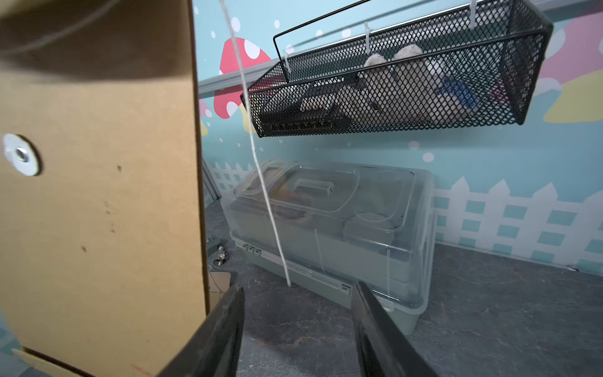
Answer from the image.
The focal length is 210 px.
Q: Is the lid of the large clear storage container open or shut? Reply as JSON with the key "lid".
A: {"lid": "shut"}
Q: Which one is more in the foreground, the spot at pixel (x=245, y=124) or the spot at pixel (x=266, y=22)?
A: The spot at pixel (x=266, y=22).
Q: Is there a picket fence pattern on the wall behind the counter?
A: Yes, a white one.
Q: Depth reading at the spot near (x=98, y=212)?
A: 13.3 centimeters.
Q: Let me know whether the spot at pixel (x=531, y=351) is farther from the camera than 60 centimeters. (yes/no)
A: No.
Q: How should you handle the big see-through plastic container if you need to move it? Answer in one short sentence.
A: Support it from its base and keep it level so the contents don't shift.
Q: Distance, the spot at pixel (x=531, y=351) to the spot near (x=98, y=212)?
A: 56.7 centimeters.
